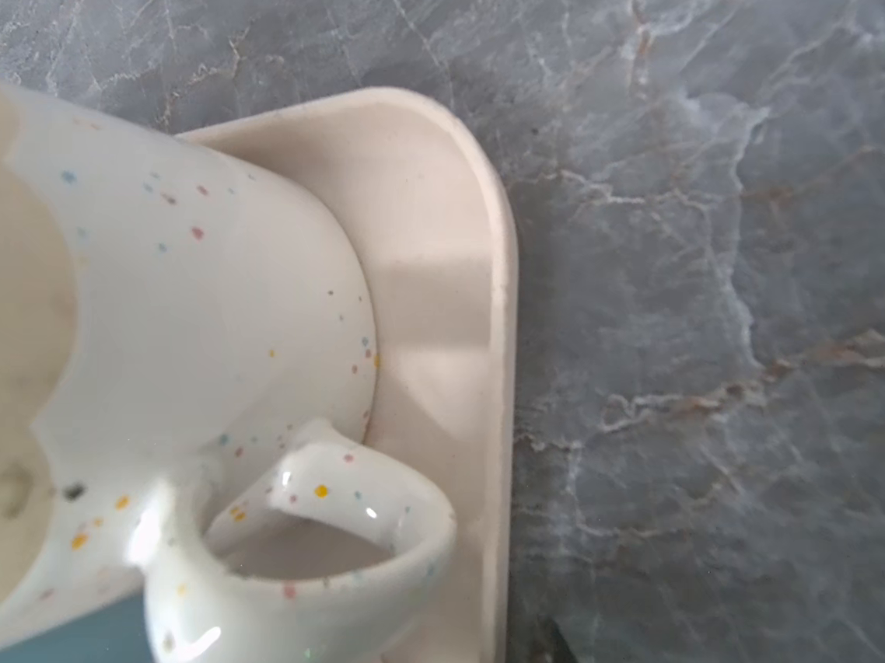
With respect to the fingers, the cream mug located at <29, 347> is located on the left.
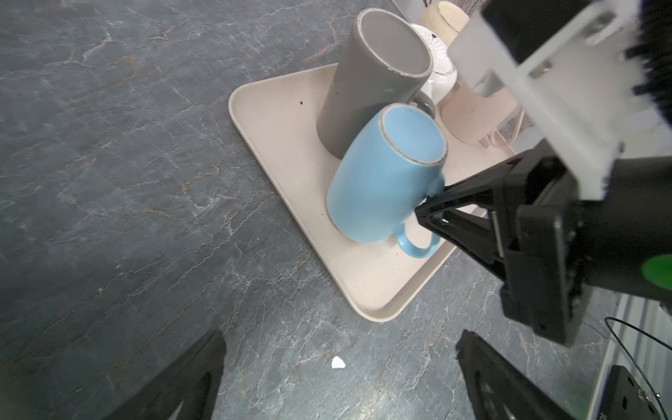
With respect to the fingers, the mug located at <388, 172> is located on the right.
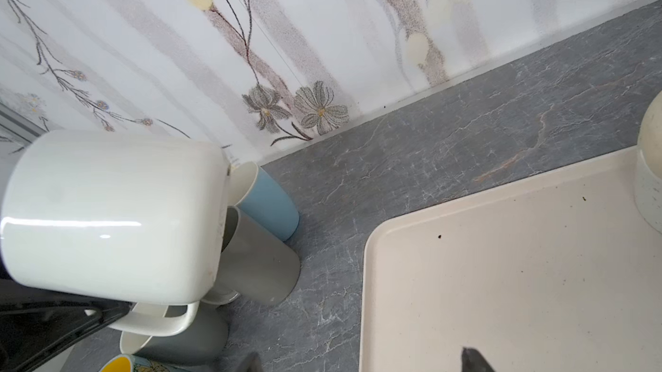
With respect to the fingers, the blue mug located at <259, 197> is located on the left.
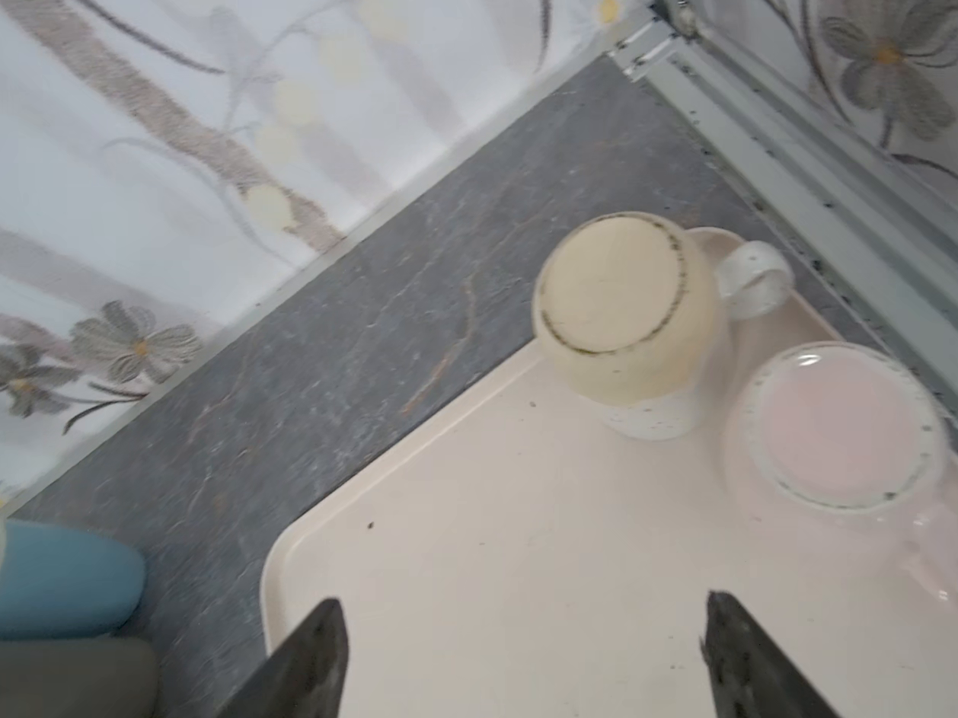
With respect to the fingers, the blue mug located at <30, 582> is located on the left.
